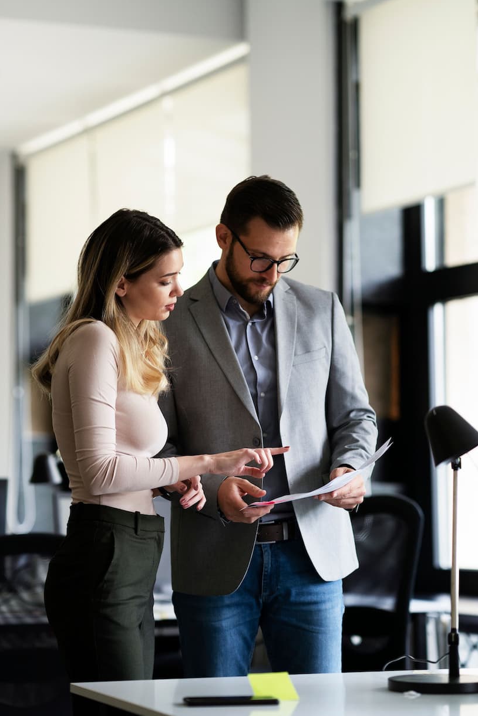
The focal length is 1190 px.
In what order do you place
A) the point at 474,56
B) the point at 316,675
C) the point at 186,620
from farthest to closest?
the point at 474,56, the point at 186,620, the point at 316,675

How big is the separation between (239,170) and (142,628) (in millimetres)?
3958

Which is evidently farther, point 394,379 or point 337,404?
point 394,379

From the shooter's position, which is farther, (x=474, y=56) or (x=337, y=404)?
(x=474, y=56)

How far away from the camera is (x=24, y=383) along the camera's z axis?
7856mm

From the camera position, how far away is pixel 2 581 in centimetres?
314

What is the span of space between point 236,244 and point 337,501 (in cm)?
57

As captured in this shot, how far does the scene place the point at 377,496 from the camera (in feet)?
12.1

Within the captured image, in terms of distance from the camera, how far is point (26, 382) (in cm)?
786

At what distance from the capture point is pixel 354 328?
5.09m

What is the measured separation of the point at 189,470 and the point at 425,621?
2.05 meters

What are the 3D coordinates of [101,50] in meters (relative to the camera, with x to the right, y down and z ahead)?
(-0.68, -1.53, 5.85)

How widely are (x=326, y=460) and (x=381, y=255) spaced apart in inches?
107

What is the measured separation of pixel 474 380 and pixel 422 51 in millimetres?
1358

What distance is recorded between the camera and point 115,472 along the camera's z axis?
6.81ft

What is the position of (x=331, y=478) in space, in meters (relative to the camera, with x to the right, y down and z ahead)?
(0.19, 0.25, 2.41)

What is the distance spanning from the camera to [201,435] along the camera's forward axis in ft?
8.27

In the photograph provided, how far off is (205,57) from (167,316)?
3.82 m

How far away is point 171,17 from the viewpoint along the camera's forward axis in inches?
223

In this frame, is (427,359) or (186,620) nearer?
(186,620)

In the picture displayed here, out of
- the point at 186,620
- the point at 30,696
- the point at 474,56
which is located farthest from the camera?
the point at 474,56

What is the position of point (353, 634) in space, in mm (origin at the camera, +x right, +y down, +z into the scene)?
(352, 855, 3676)

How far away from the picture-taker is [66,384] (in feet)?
7.02
